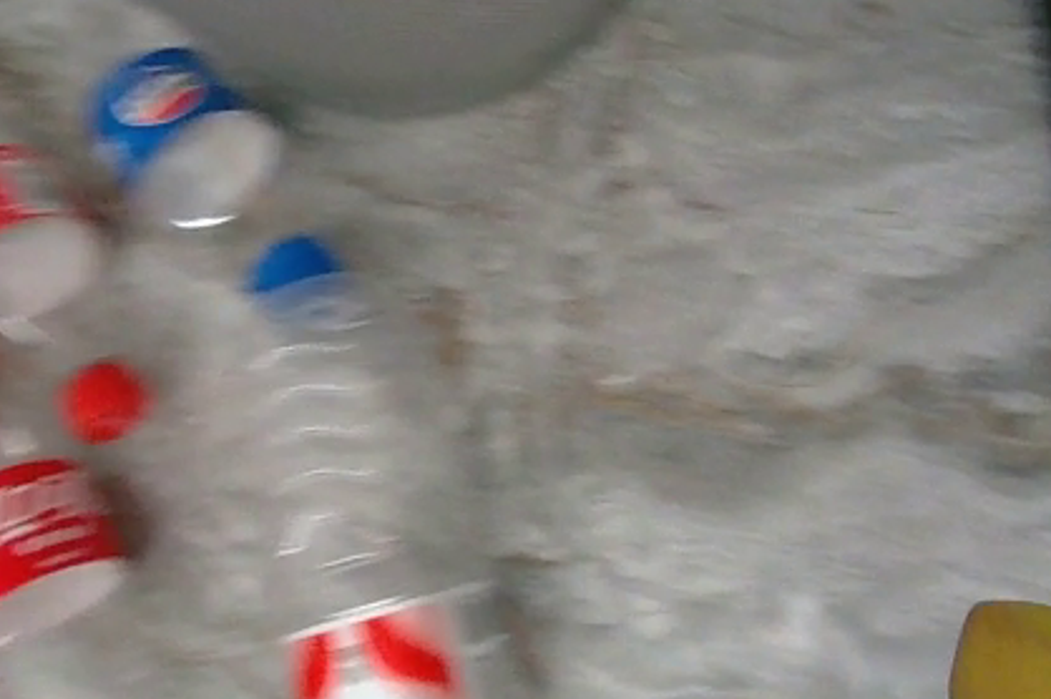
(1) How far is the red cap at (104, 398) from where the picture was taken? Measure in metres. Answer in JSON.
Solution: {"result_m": 0.365}
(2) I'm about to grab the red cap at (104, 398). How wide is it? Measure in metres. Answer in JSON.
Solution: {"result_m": 0.031}
